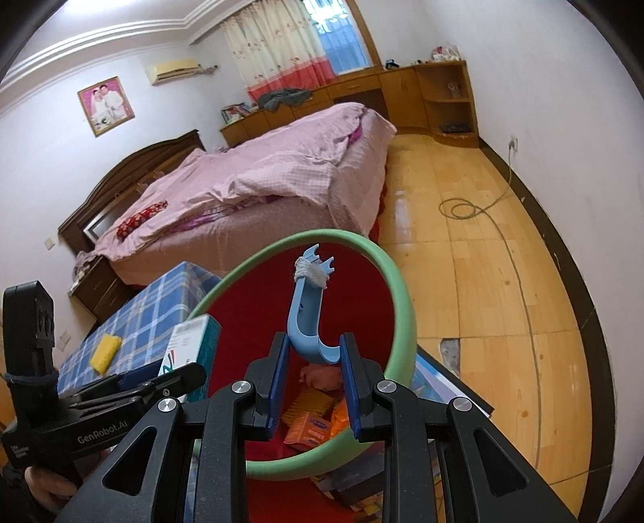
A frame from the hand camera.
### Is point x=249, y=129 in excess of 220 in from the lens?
no

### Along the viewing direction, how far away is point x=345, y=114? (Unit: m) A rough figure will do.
1.34 m

